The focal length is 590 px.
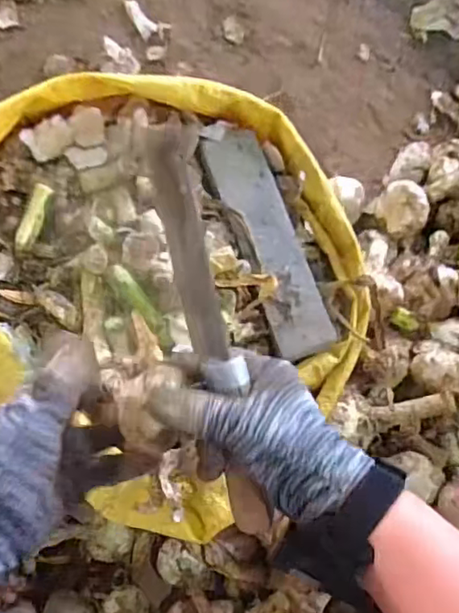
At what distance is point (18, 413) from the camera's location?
297mm

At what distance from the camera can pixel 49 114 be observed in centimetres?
53.3

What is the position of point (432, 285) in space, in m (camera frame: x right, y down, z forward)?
(0.197, -0.012, 0.583)

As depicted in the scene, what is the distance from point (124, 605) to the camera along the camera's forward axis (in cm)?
54.3

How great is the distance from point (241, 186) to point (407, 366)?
0.219 m

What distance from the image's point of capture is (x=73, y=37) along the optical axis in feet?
2.676

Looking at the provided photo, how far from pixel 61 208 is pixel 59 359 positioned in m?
0.236

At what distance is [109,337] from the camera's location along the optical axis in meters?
0.459

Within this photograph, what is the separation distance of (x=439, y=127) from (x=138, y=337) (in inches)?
20.74

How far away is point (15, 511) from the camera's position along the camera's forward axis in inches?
11.14

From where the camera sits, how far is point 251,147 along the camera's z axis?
54.4 cm

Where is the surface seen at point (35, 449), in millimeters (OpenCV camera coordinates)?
(-98, 75, 289)

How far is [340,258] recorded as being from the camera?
0.533 meters

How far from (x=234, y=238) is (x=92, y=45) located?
0.426 m

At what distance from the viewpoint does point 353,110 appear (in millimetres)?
807

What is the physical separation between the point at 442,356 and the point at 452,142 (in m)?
0.324

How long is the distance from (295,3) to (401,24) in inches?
5.39

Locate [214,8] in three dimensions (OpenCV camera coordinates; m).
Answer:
(-0.017, -0.351, 0.842)
